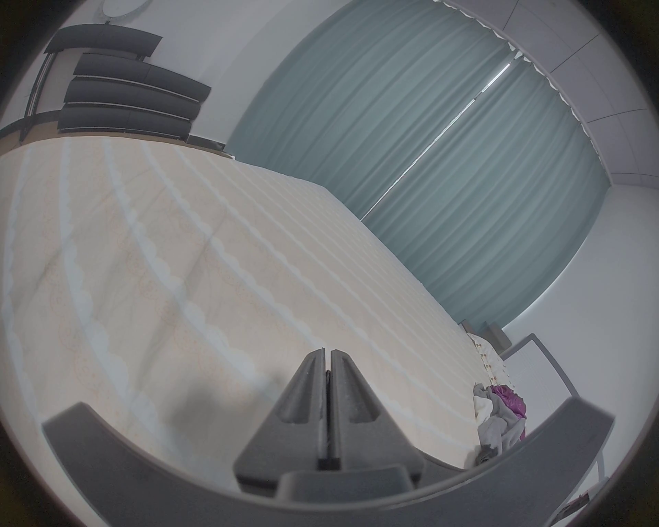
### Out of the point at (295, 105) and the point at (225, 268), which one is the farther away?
the point at (295, 105)

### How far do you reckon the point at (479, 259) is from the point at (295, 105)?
6.8 feet

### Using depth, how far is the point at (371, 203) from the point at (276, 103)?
4.5 feet

